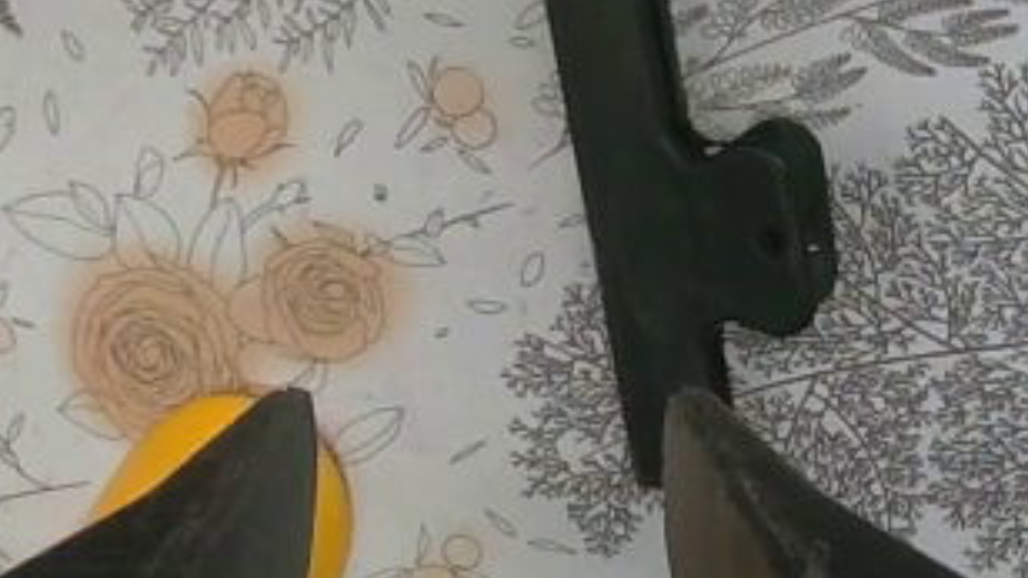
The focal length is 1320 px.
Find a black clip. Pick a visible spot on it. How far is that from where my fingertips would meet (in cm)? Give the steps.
Where the fingertips would meet: at (489, 421), depth ~ 14.9 cm
Black clip: at (712, 235), depth ~ 23.6 cm
Forward = object depth - fingertip depth = 23.6 - 14.9 = 8.7 cm
Right of the fingertips ~ 3.9 cm
Down from the fingertips ~ -2.2 cm
Total distance = sqrt(forward**2 + right**2 + down**2) = sqrt(8.7**2 + 3.9**2 + (-2.2)**2) = 9.8 cm
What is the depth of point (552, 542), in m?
0.27
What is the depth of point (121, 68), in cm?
26.7
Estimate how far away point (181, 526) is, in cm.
10.1
